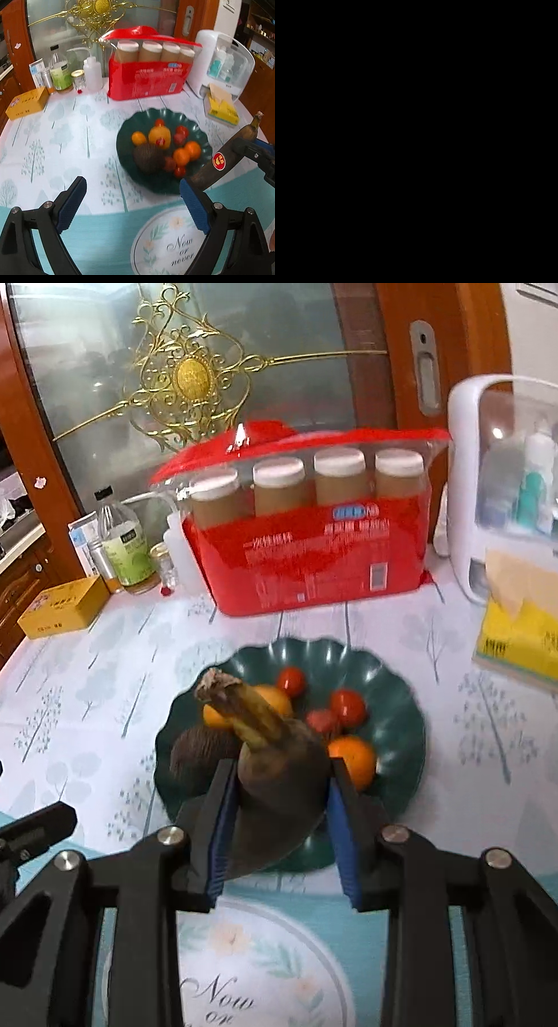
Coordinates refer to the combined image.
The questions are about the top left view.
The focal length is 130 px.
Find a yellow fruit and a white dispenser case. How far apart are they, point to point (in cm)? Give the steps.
Yellow fruit: at (159, 134), depth ≈ 27.1 cm
White dispenser case: at (223, 61), depth ≈ 36.0 cm
Offset across the image ≈ 46.0 cm
Depth offset = 36.0 − 27.1 = 8.9 cm
Straight-line distance = √(offset across the image² + depth offset²) = √(46.0² + 8.9²) = 46.9 cm
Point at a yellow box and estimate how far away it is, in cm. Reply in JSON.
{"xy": [27, 104], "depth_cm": 33.3}
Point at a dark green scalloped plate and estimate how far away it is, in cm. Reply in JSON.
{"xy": [202, 135], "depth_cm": 31.7}
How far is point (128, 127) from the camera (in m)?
0.319
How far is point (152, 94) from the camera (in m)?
0.420
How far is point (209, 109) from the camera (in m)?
0.370
